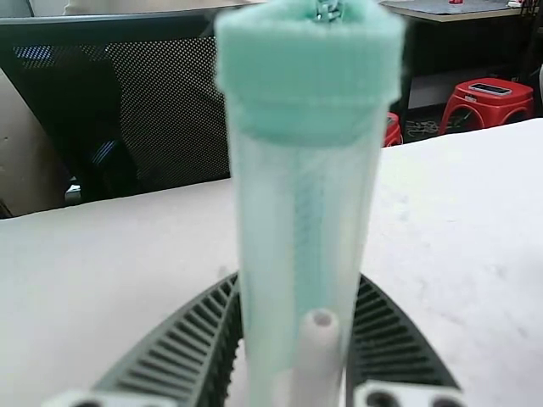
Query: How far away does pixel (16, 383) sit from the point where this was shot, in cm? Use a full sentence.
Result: The distance from the camera to pixel (16, 383) is 25.9cm.
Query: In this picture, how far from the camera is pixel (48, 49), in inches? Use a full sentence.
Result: Seen from the camera, pixel (48, 49) lies at a depth of 17.7in.
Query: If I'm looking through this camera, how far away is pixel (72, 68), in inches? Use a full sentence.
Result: Relative to the camera, pixel (72, 68) sits at a depth of 19.0in.
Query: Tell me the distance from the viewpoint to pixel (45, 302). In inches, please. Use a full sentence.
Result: The estimated depth of pixel (45, 302) from the camera is 12.7in.
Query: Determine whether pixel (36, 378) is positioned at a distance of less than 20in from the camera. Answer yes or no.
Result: Yes.
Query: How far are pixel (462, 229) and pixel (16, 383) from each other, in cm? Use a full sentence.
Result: Taking depth into account, pixel (462, 229) and pixel (16, 383) are 39.5cm apart.
